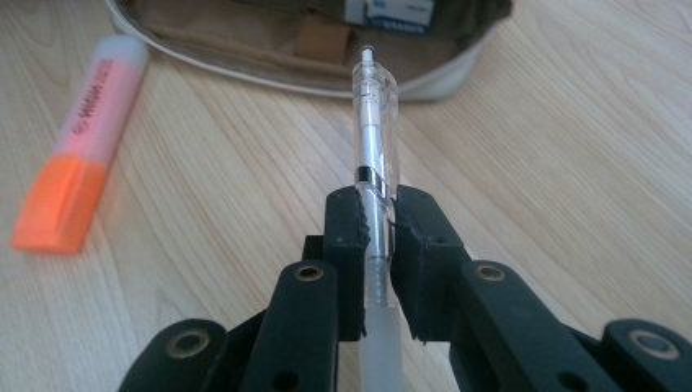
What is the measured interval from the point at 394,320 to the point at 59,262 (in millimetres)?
145

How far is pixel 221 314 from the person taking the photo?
13.4 cm

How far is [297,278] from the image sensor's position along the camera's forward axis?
0.225 ft

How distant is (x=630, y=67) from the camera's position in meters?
0.176

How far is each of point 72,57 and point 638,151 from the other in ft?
0.979

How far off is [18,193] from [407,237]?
187mm

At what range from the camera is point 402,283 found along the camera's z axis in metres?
0.083

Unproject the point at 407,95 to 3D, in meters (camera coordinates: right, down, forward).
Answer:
(0.029, -0.047, 0.163)

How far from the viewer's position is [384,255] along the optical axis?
9.1 centimetres

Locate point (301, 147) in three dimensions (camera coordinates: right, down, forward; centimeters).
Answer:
(-2.0, -2.3, 16.6)

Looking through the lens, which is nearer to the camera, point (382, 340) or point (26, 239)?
point (382, 340)

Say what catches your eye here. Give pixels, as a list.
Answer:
- clear pen (372, 123)

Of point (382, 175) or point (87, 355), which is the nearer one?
point (382, 175)

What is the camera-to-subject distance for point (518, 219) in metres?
0.144

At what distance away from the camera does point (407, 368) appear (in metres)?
0.121

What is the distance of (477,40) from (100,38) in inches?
8.44

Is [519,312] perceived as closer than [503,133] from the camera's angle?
Yes

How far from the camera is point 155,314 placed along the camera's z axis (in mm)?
136
